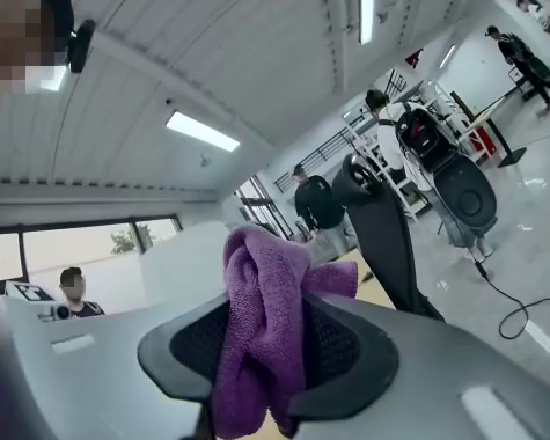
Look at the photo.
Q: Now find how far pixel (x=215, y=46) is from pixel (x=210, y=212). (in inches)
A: 126.7 in
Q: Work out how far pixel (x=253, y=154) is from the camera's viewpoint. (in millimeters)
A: 3634 mm
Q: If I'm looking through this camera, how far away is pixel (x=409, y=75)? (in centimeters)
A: 229.6 cm
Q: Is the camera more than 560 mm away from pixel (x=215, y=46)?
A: yep
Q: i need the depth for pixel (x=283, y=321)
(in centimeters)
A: 8.1 cm
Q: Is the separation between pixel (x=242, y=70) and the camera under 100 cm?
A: nope
